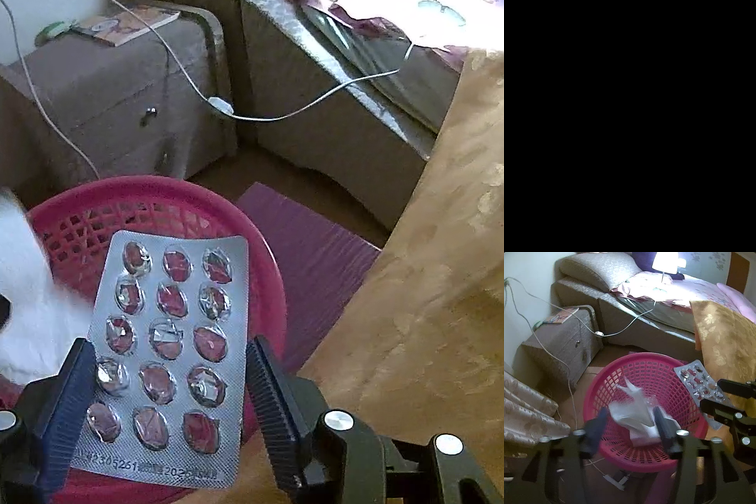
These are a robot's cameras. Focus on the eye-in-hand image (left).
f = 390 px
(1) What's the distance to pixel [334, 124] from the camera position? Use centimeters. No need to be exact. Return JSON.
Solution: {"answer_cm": 79}
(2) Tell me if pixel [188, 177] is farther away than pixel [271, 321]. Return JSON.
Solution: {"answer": true}
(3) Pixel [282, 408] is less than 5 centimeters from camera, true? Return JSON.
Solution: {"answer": false}
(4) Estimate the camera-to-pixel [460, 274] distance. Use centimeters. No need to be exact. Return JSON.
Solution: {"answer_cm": 13}
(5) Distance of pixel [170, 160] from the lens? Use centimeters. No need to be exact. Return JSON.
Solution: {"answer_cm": 91}
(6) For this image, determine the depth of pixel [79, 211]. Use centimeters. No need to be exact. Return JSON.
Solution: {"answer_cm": 25}
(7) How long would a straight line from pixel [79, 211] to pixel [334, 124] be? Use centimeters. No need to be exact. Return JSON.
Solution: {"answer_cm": 66}
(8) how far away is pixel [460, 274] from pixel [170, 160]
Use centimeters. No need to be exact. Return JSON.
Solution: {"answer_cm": 86}
